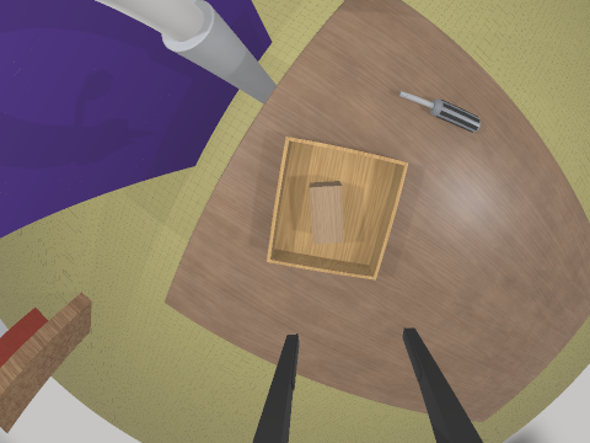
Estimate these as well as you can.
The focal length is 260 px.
please estimate depth for the screwdriver at x=448, y=112
Measure in inches. Say it as you would aloud.
=> Twelve inches
please estimate depth for the block at x=327, y=212
Measure in inches. Say it as you would aloud.
=> Thirteen inches
please estimate depth for the tray at x=361, y=208
Measure in inches. Say it as you would aloud.
=> Fifteen inches
please estimate depth for the spot at x=553, y=73
Measure in inches. Say it as you would aloud.
=> Thirty-three inches
please estimate depth for the spot at x=128, y=329
Measure in inches. Say it as you would aloud.
=> Sixty-four inches
